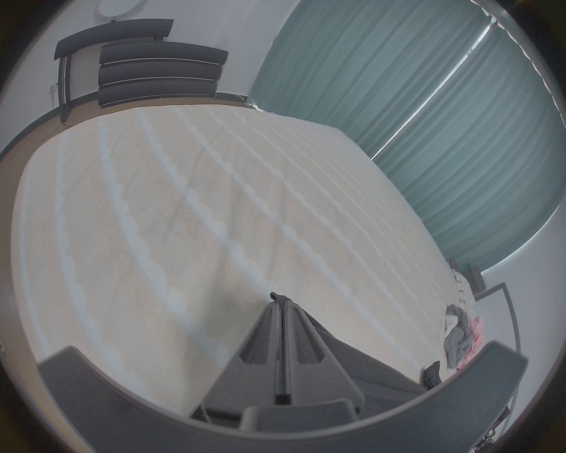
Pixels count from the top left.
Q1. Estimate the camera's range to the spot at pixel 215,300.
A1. ~12.1 cm.

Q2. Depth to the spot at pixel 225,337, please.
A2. ~10.8 cm.

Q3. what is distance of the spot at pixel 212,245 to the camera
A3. ~14.6 cm.

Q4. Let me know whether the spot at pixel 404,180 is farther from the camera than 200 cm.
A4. No.

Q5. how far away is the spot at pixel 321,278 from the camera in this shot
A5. ~18.8 cm.

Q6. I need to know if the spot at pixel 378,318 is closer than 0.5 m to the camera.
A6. Yes.

